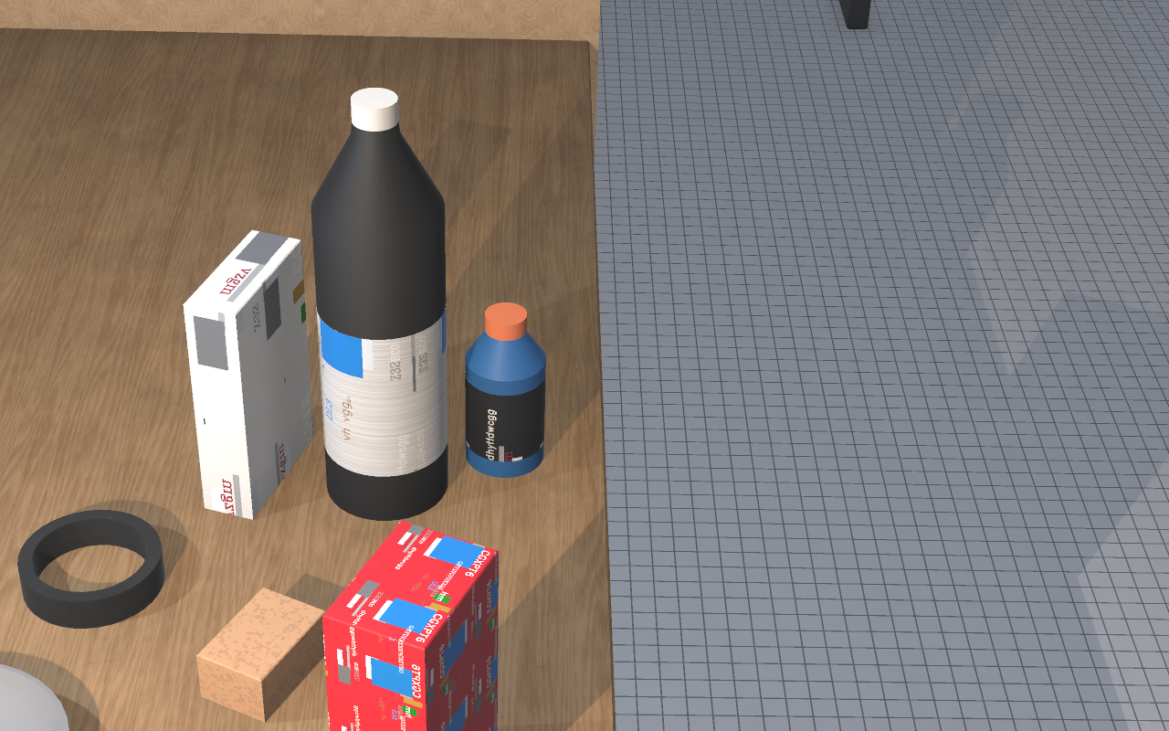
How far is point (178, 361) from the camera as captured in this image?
1.52 m

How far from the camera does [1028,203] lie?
3.03 m

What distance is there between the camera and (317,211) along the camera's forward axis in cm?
125.6

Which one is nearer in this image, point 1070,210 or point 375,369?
point 375,369

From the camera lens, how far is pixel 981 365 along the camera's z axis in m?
2.66

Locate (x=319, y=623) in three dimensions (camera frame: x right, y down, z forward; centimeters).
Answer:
(-17.0, 16.5, 123.4)

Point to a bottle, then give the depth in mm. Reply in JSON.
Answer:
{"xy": [505, 396], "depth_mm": 1373}

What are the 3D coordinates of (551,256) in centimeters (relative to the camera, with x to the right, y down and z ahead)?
(-2.9, -9.4, 167.1)

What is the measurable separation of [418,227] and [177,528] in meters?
0.29

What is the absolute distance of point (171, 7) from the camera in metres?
2.00

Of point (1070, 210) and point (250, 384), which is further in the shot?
point (1070, 210)

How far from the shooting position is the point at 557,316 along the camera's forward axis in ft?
5.23

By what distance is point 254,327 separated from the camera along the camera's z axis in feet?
4.26

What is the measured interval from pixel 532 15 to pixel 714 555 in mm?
695

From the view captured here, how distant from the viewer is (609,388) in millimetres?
2585

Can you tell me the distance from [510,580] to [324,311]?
22.3 cm

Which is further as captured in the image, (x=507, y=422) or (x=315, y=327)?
(x=315, y=327)

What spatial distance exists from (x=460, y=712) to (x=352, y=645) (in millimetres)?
91
